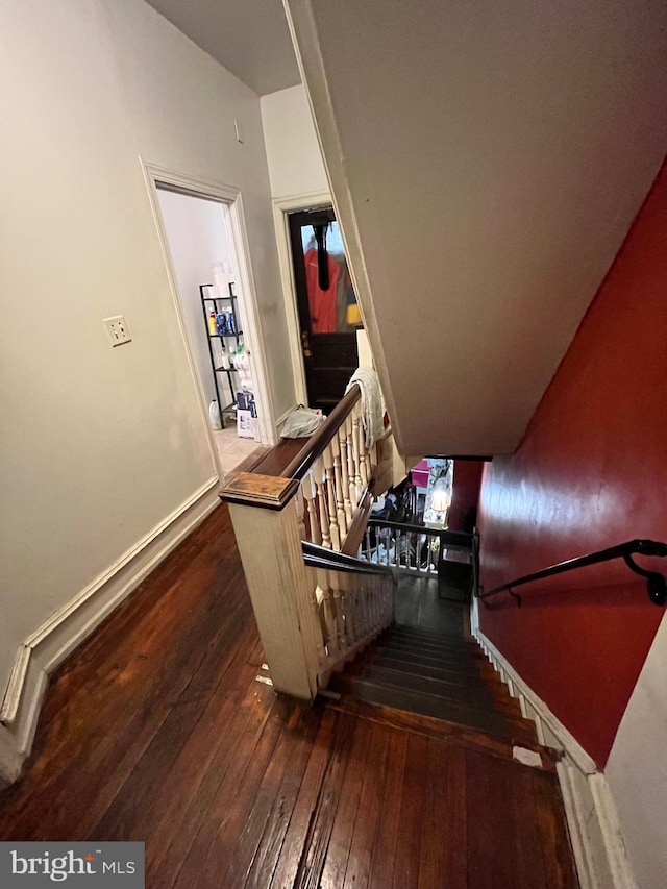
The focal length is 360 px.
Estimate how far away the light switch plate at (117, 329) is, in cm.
172.7
